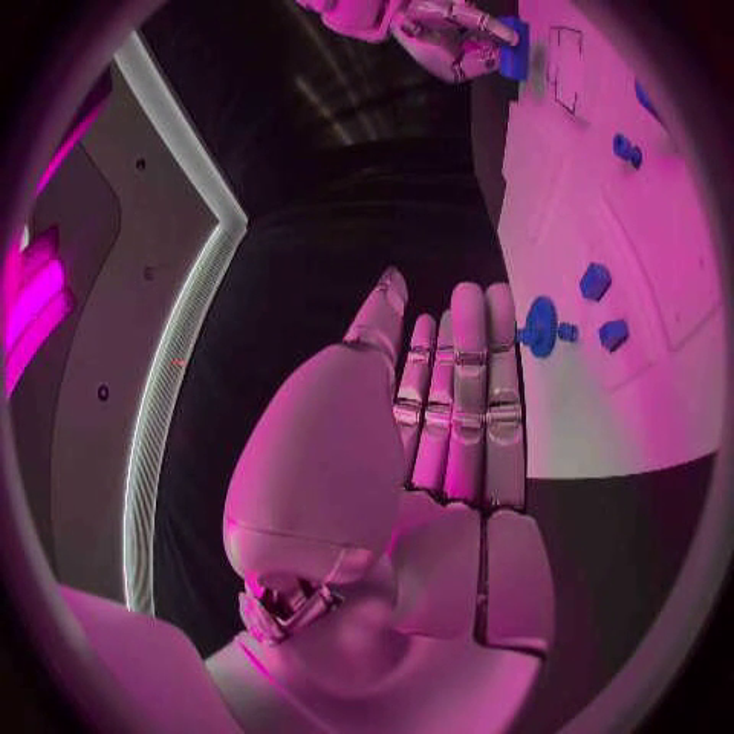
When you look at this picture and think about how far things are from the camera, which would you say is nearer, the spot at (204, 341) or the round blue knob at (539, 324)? It's the round blue knob at (539, 324).
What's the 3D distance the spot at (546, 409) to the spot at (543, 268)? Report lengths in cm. My estimate is 13.0 cm.
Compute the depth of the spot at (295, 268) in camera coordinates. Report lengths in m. Roughly 0.828 m.
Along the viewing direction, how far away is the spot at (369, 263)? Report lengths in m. The camera is 0.727 m from the spot at (369, 263).
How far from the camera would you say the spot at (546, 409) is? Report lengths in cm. I'd estimate 17.9 cm.
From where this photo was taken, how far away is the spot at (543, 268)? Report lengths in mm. Maybe 176 mm.
